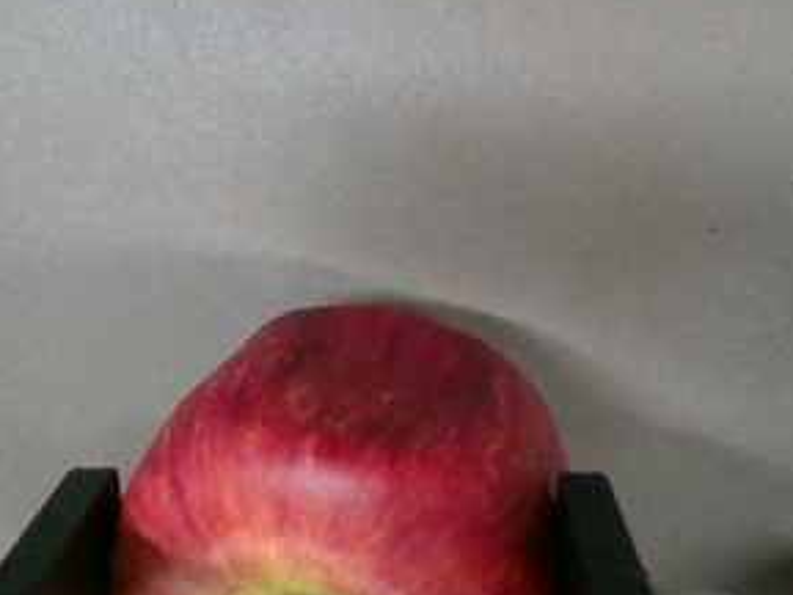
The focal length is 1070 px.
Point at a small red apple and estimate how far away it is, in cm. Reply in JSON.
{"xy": [334, 557], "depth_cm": 13.1}
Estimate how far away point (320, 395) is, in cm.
14.6
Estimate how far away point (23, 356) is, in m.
0.20
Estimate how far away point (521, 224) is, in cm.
19.5
